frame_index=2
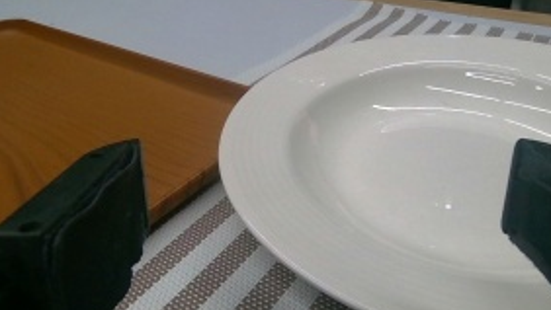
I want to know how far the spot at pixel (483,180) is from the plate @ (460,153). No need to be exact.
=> 2 cm
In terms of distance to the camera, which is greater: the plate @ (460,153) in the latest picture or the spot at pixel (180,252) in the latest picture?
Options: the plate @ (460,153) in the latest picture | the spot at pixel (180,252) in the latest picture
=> the plate @ (460,153) in the latest picture
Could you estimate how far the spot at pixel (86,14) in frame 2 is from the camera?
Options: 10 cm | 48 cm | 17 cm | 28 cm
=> 48 cm
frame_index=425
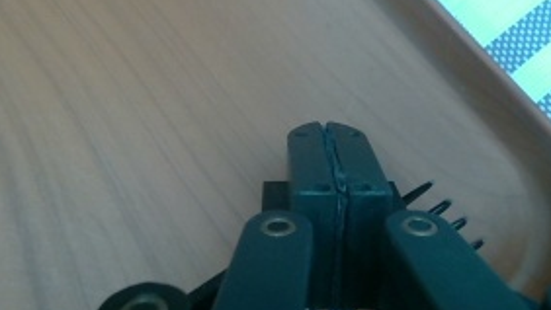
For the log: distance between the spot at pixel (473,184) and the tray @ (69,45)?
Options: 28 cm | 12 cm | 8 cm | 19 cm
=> 12 cm
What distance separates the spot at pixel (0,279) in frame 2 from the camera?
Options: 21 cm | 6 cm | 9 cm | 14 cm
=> 6 cm
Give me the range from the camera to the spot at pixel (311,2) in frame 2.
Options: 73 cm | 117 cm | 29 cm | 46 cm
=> 46 cm
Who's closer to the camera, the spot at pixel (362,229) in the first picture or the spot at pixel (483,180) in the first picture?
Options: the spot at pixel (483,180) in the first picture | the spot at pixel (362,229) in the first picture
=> the spot at pixel (362,229) in the first picture
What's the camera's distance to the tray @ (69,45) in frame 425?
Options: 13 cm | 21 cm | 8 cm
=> 13 cm
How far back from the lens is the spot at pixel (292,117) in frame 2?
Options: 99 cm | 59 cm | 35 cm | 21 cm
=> 21 cm
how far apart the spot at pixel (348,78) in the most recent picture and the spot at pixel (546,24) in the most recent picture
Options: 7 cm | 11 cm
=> 7 cm
